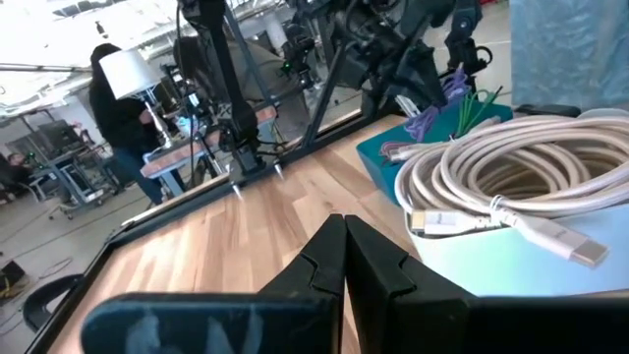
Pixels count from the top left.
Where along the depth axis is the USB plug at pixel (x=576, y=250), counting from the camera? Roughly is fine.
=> 17 centimeters
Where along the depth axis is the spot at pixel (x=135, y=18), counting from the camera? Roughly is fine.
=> 415 centimeters
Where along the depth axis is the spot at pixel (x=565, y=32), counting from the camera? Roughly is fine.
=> 199 centimeters
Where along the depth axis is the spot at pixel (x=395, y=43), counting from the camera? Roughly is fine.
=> 40 centimeters
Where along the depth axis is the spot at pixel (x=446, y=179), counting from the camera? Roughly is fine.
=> 26 centimeters
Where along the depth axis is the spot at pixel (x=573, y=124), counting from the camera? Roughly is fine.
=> 28 centimeters
